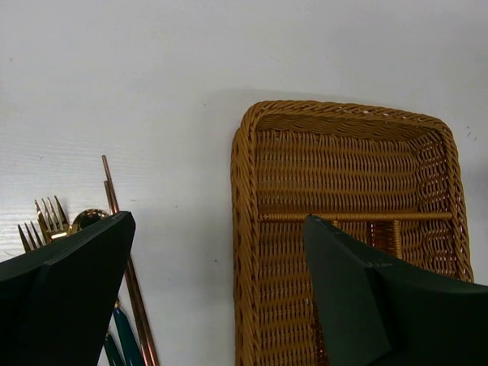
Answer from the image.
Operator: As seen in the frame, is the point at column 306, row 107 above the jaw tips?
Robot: Yes.
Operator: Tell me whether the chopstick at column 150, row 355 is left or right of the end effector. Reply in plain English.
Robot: Relative to my fingers, the chopstick at column 150, row 355 is on my left.
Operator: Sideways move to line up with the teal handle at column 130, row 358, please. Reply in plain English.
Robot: Seen from the wrist camera, the teal handle at column 130, row 358 is offset from the fingertips by 9.1 centimetres to the left.
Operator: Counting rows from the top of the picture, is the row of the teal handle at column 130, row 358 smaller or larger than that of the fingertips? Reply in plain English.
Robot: The row number is larger for the teal handle at column 130, row 358.
